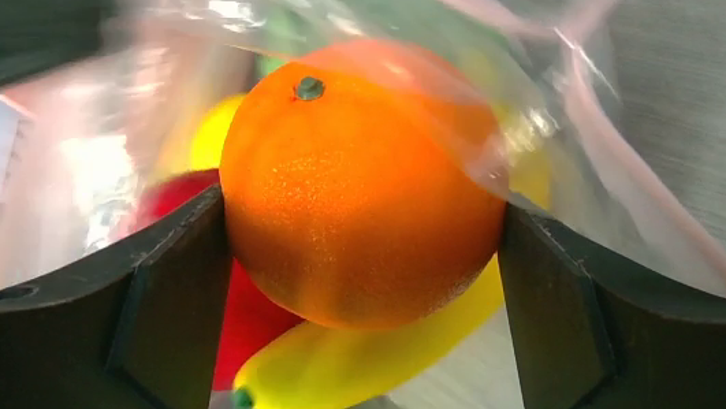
Check whether the width of the orange at (360, 227) is under 11 cm. Yes or no?
=> yes
Checking: how far is the orange at (360, 227) from my camera right now in centimetres? Number only.
=> 10.9
